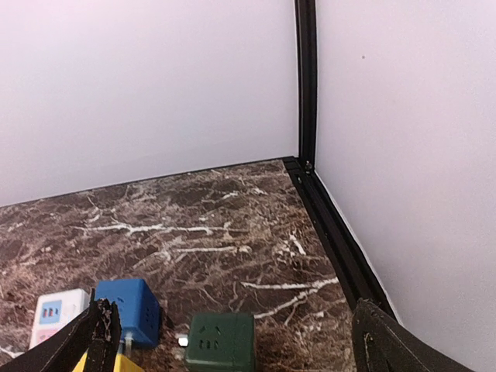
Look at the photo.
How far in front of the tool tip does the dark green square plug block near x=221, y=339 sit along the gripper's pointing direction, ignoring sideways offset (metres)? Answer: About 0.063 metres
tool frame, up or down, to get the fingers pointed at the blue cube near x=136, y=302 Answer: Down
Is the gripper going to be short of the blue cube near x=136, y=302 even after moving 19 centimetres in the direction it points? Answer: No
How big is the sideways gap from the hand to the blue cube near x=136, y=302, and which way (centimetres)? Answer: 10.3 centimetres left
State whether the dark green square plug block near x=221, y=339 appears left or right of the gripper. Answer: Left
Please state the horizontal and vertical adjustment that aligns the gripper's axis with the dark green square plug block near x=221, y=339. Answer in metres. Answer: 0.017 metres left, 0.116 metres down
